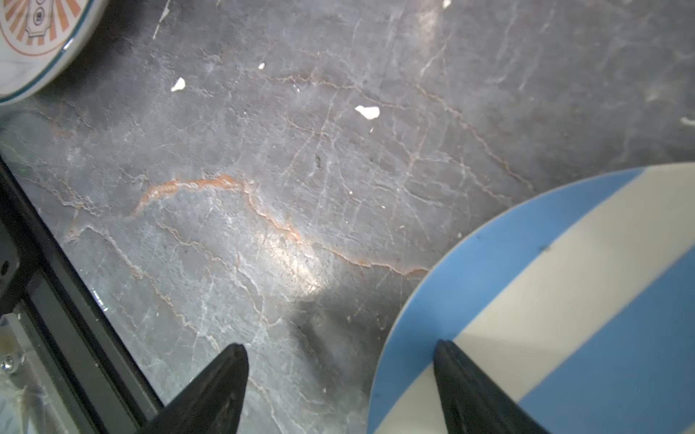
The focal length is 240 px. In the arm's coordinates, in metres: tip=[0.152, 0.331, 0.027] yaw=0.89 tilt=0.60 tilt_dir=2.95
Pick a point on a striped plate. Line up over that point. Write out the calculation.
Striped plate: at (561, 296)
Going straight down, the gripper lands at: (348, 335)
Gap right in the image ≈ 0.082 m
Gap up in the image ≈ 0.021 m
Image right, in the arm's axes = (cos(yaw), sin(yaw)) = (cos(0.89), sin(0.89)) = (0.629, 0.777)
Image up, in the arm's axes = (-sin(yaw), cos(yaw)) = (-0.777, 0.629)
Move = gap right * image right + gap up * image up = 0.082 * (0.629, 0.777) + 0.021 * (-0.777, 0.629) = (0.035, 0.077) m
Goal = tip + move = (0.152, 0.331) + (0.035, 0.077) = (0.187, 0.408) m
Length of the move = sqrt(0.035^2 + 0.077^2) = 0.085 m
Lined up before moving (within 0.02 m)? 0.085 >= 0.02, so no
